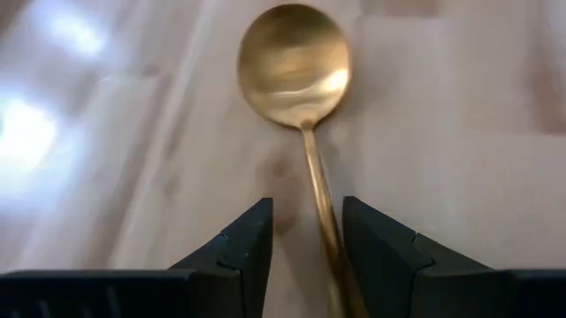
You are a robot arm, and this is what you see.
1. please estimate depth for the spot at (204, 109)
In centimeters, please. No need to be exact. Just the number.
11
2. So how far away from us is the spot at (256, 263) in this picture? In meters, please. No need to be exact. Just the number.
0.07
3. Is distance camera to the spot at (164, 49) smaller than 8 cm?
Nope
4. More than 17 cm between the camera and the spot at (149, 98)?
Nope
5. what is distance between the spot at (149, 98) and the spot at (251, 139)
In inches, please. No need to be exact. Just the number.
2
